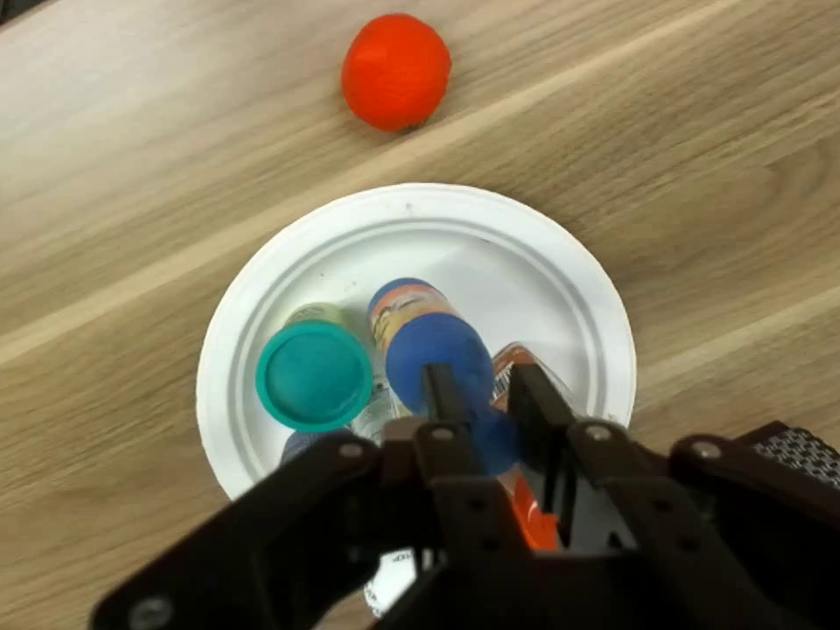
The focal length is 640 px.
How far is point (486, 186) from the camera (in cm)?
30.9
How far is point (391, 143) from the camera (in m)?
0.30
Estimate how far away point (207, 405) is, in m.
0.32
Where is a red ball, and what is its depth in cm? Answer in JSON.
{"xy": [396, 72], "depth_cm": 24.9}
